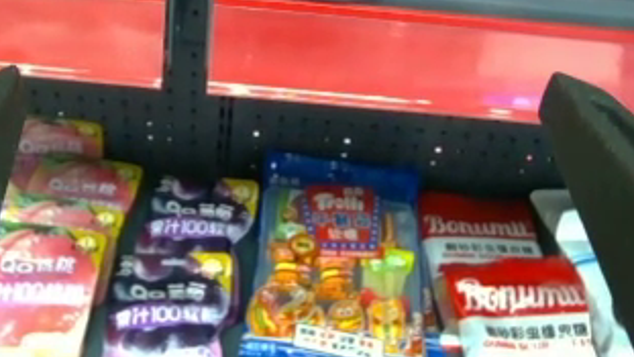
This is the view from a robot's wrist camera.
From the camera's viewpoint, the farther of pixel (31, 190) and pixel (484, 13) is pixel (31, 190).
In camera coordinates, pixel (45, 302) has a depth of 54.7 centimeters.
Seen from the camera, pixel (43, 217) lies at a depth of 59.8 centimeters.
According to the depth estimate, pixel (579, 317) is 61.9 centimeters from the camera.
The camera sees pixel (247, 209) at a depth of 66.3 centimeters.
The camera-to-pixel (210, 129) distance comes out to 70.2 centimeters.
